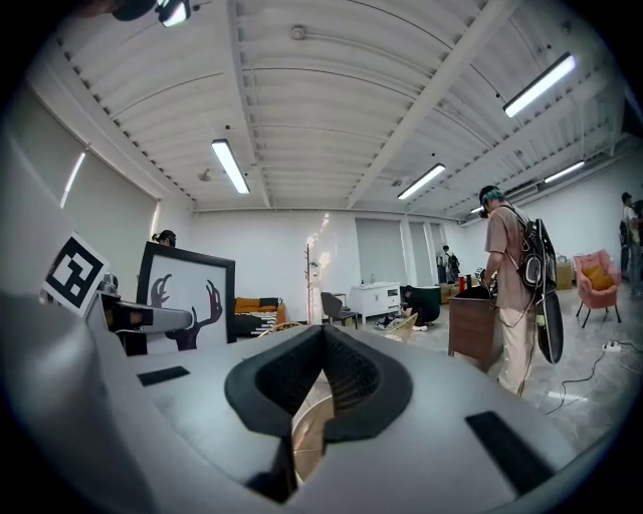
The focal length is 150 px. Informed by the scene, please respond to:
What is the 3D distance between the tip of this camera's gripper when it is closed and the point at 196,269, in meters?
0.213

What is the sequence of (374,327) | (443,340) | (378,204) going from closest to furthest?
(443,340) < (374,327) < (378,204)

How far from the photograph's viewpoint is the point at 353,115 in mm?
1505

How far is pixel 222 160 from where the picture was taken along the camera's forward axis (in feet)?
5.107

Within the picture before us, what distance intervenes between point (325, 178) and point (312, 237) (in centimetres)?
140.1

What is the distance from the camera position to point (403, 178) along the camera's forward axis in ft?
7.797

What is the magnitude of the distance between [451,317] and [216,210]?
469.2 cm

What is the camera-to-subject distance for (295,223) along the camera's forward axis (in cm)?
364.5

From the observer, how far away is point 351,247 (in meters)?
3.748

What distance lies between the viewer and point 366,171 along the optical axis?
2.608 m

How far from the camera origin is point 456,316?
1.108 metres

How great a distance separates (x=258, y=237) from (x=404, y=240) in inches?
155.17

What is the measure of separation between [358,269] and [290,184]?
97.24 inches

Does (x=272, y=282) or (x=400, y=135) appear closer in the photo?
(x=400, y=135)

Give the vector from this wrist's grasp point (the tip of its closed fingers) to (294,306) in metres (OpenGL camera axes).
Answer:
(-0.644, -1.212, -3.144)

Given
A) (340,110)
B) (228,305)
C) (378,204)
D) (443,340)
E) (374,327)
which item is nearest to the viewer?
(228,305)

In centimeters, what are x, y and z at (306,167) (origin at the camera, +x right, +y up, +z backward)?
(-29.9, 144.5, -245.7)

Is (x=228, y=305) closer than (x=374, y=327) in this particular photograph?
Yes

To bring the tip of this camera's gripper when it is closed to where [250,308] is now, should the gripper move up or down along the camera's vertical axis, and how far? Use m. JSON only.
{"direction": "down", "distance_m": 1.153}

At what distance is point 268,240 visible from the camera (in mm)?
3451

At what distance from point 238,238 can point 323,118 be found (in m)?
3.005

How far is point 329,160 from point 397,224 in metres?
2.939

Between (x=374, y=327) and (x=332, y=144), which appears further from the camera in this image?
(x=374, y=327)

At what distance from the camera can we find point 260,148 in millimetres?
1919

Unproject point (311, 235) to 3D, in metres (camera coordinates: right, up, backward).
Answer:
(-0.292, 0.355, -3.648)

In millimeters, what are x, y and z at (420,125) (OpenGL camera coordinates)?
(1311, 1692, -1522)

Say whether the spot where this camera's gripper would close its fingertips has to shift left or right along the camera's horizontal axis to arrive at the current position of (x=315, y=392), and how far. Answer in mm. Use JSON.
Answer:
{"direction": "left", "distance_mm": 66}
